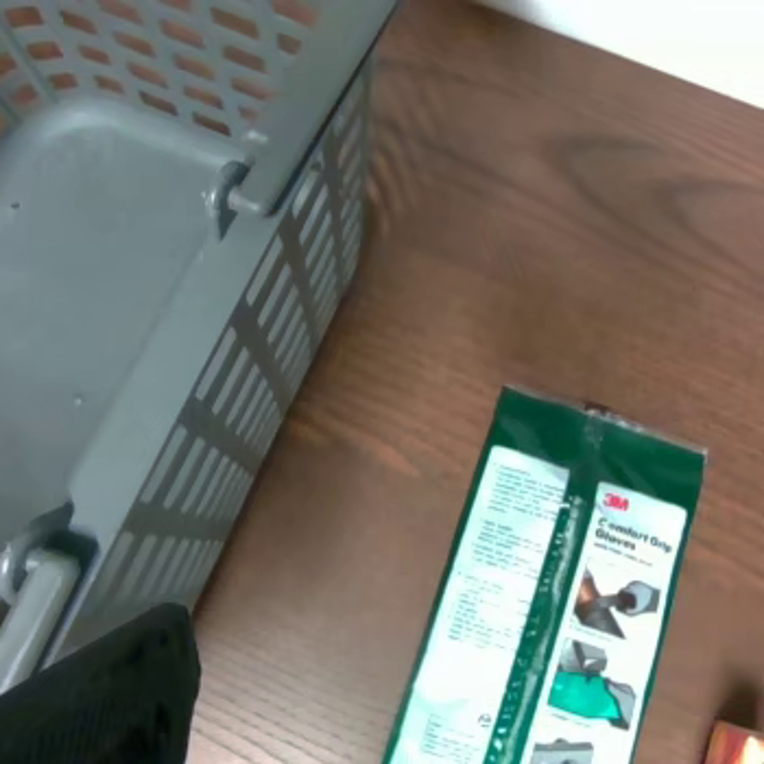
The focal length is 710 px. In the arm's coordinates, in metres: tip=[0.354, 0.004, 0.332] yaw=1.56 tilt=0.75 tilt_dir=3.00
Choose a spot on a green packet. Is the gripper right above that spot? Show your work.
Green packet: at (529, 690)
Where the gripper would land: (417, 609)
Error right in the picture ≈ 0.064 m
Error up in the picture ≈ -0.044 m
Picture right, in the arm's axes = (cos(yaw), sin(yaw)) = (cos(1.56), sin(1.56)) = (0.011, 1.000)
Picture up, in the arm's axes = (-sin(yaw), cos(yaw)) = (-1.000, 0.011)
Move = error right · picture right + error up · picture up = 0.064 · (0.011, 1.000) + (-0.044) · (-1.000, 0.011) = (0.045, 0.064) m
Target = tip + move = (0.354, 0.004) + (0.045, 0.064) = (0.399, 0.068) m
Length of the move = √(0.045² + 0.064²) = 0.078 m
Lined up (within 0.02 m)? 0.078 ≥ 0.02, so no
